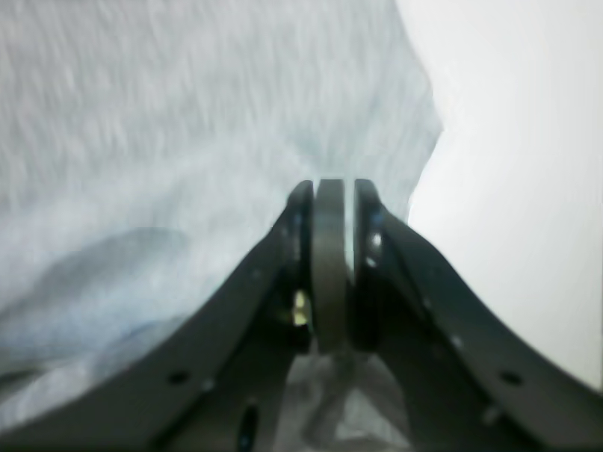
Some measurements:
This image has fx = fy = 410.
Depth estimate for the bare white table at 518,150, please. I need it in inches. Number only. 9.9
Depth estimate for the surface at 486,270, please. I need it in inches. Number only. 9.2
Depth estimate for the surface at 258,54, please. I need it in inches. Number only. 7.9
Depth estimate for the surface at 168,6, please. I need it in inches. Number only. 7.4
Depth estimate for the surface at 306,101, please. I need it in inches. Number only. 8.2
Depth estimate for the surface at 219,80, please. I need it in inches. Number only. 7.6
